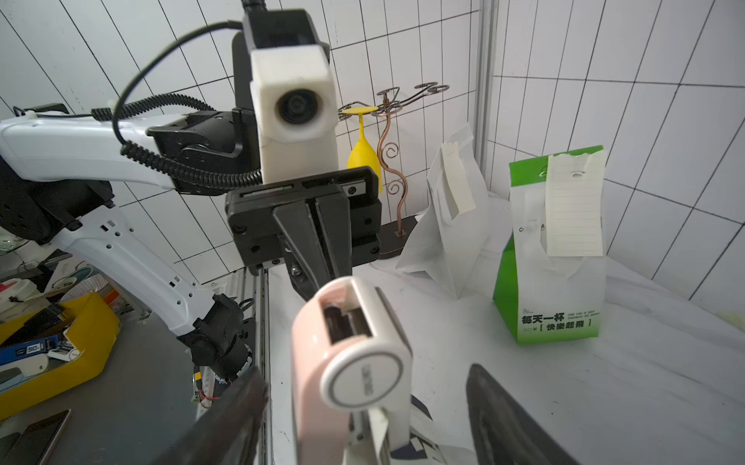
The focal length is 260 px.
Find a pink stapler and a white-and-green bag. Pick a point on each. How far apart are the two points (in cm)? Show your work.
Pink stapler: pixel (350, 344), depth ≈ 6.7 cm
White-and-green bag: pixel (549, 291), depth ≈ 38.1 cm
Gap across the image ≈ 28.4 cm
Depth gap = 38.1 - 6.7 = 31.4 cm
Distance = √(gap across the image² + depth gap²) = √(28.4² + 31.4²) = 42.3 cm
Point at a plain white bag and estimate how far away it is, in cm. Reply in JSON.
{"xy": [448, 236], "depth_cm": 47.3}
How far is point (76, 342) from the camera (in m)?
0.513
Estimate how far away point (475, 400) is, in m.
0.087
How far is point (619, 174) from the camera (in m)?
0.484
